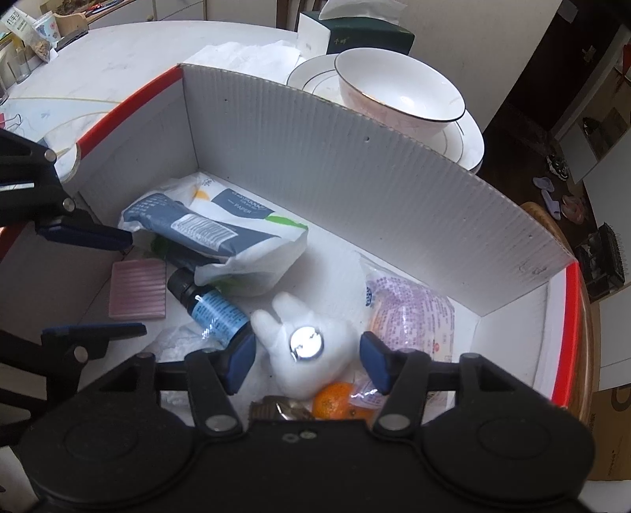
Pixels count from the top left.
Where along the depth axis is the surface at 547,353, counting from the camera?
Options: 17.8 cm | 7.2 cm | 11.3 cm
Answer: 11.3 cm
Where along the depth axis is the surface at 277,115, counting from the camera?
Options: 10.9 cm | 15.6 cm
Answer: 15.6 cm
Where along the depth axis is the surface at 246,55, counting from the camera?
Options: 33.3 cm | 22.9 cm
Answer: 33.3 cm
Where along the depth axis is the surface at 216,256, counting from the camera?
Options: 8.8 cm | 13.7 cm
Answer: 13.7 cm
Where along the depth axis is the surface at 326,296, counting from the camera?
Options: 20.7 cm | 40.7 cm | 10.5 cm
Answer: 20.7 cm
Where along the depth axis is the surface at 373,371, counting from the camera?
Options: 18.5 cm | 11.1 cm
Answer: 11.1 cm
